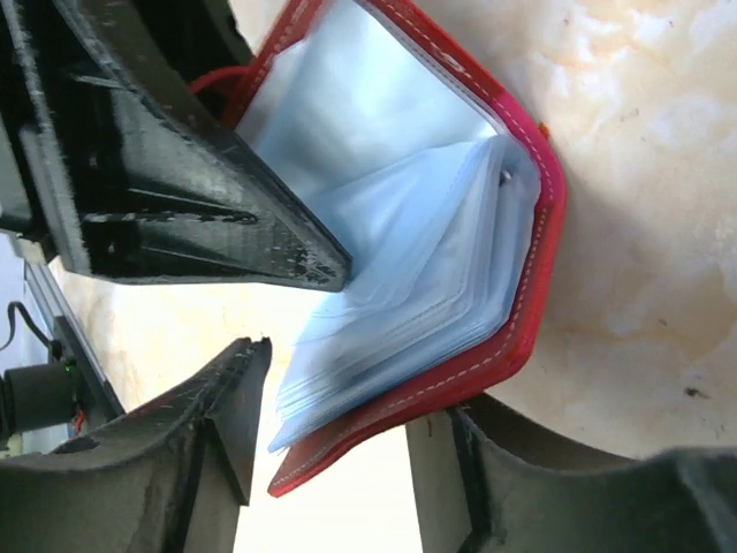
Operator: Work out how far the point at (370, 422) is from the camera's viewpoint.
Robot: 11 cm
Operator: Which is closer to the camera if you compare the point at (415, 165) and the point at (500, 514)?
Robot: The point at (500, 514)
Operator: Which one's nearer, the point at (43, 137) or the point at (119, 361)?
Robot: The point at (43, 137)
